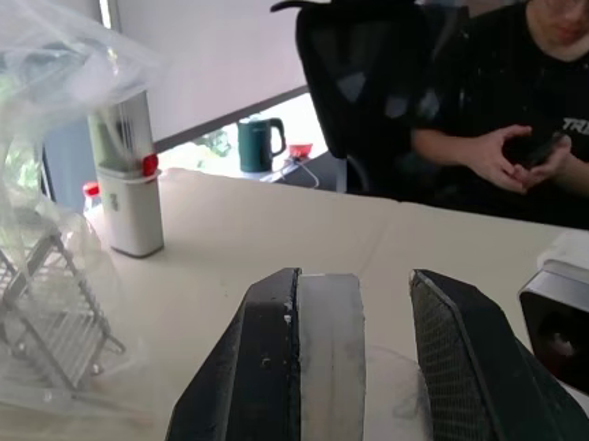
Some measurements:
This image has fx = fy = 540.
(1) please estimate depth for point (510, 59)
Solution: 110.6 cm.
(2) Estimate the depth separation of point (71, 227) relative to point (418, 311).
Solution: 28.3 cm.
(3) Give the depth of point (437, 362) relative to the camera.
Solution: 8.4 cm.
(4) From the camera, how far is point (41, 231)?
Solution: 35.0 cm.
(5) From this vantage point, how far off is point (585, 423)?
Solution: 6.1 cm.
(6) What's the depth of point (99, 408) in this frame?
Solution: 39.3 cm.
